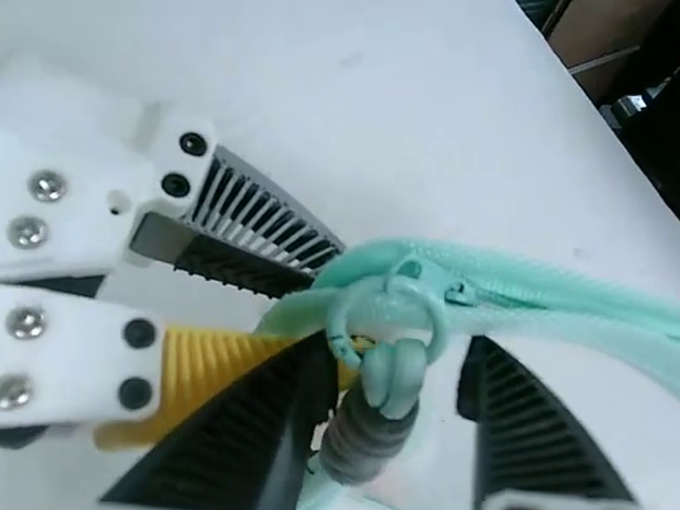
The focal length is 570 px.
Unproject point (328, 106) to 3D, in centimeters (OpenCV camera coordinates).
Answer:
(-0.7, -9.7, 37.5)

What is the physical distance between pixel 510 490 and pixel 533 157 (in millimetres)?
360

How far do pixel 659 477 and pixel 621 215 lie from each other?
0.592ft

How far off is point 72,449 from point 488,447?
0.22 meters

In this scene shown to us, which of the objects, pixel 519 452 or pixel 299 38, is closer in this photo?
pixel 519 452

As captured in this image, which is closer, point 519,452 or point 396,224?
point 519,452

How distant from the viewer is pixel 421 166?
0.38 m

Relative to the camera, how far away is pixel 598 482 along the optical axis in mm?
84

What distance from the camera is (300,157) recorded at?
13.88 inches

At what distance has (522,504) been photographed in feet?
0.26

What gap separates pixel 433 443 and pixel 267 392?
8.18 inches

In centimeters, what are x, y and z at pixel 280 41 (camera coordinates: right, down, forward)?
(-3.9, -14.3, 38.7)

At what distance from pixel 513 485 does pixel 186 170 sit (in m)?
0.09

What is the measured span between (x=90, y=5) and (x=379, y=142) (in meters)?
0.19

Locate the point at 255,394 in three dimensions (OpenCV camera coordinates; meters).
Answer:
(-0.017, 0.027, 0.113)

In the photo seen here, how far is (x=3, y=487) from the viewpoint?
24.2 cm

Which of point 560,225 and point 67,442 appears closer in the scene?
point 67,442

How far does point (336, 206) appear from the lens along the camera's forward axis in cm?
34.4

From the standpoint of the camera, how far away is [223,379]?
13.6 cm

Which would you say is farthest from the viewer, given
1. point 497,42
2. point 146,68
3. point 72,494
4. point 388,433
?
point 497,42

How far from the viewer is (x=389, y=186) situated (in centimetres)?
36.2

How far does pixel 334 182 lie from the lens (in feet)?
1.15

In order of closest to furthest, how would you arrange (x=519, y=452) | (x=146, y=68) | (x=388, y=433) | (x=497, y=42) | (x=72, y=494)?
(x=519, y=452) < (x=388, y=433) < (x=72, y=494) < (x=146, y=68) < (x=497, y=42)
